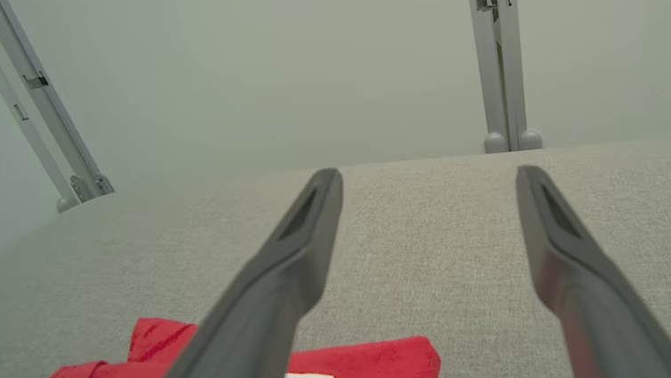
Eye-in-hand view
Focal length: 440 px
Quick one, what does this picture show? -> A wrist-camera view of two open grey gripper fingers above a textured beige-grey surface with red cloth near the bottom edge and pale panels behind.
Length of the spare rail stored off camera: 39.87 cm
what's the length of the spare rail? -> The spare rail is 39.87 cm long.
Work out which of the point at <486, 320> and the point at <300, 63> is closer to the camera. -> The point at <486, 320>
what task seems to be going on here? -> Probably handling or folding red cloth
Of the two, the garment at <404, 366> and the point at <19, 160>, which one is farther back? -> The point at <19, 160>
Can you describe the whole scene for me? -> Two grey gripper fingers reach in from the bottom of the frame over a beige-grey fabric-like surface. Some bright red cloth lies at the lower edge, partly hidden by the left finger. Behind the surface are pale panels with metal frame posts.
